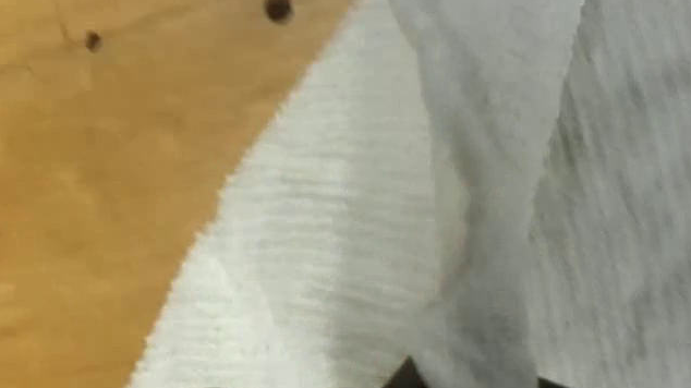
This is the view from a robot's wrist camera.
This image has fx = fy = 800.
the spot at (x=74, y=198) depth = 0.294 m
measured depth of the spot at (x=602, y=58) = 0.244 m
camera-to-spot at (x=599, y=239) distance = 0.248 m
